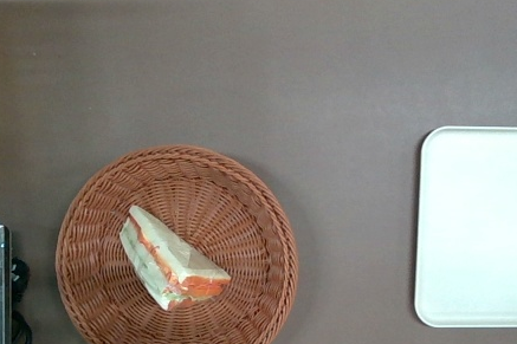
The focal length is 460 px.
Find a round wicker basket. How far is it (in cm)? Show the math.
Position in the image: (103, 298)
Endpoints: (56, 264), (297, 264)
Size in the image = 297 − 56 = 241 px
Physical size ≈ 29.0 cm
Distance = focal length × physical size ÷ size in the image = 460 × 29.0 ÷ 241 = 55.4 cm
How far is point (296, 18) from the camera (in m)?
0.573
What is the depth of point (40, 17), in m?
0.568
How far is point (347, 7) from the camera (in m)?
0.572
